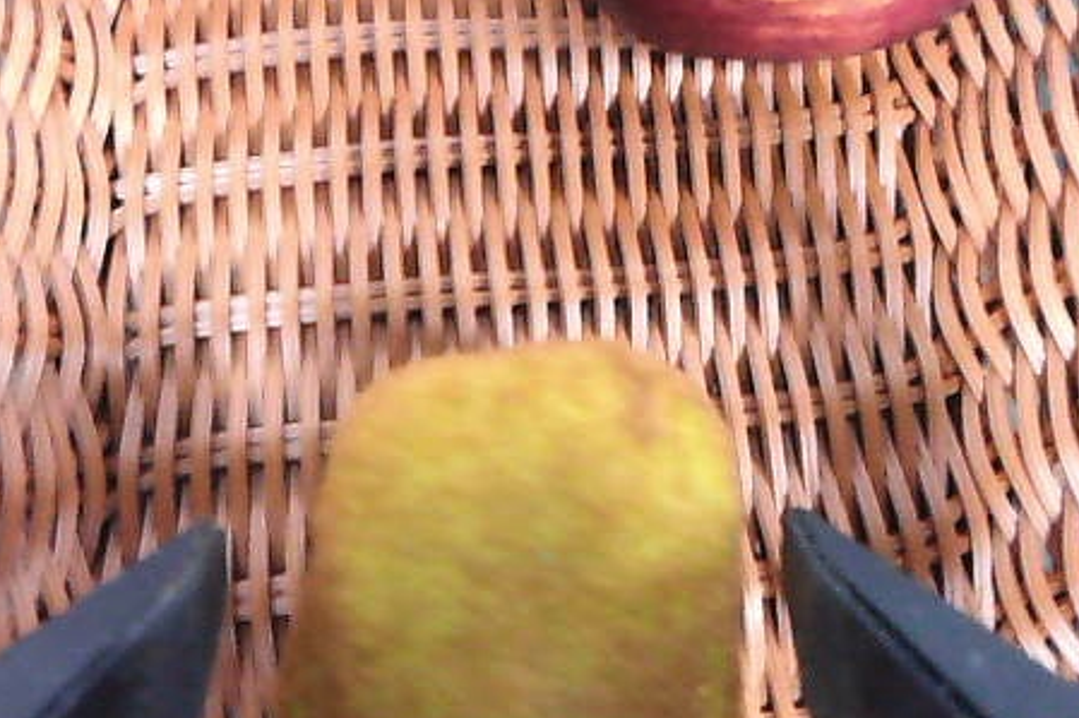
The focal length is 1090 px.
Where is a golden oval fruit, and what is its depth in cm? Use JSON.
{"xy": [517, 611], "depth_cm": 11.0}
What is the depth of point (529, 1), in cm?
18.6
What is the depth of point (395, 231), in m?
0.172
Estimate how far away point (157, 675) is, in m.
0.102
